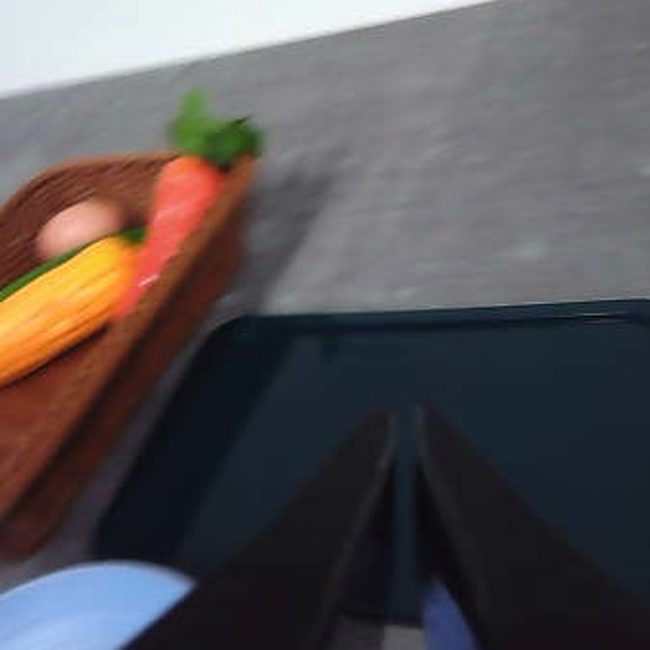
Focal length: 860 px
Compared with the fingertips, the black tray at column 539, row 418 sits off to the side by 6.0 cm to the right.
From the end effector fingertips to the corn at column 31, row 322 it is 42.8 cm.
The approach-axis offset between the TCP and the black tray at column 539, row 418 is 21.5 cm.
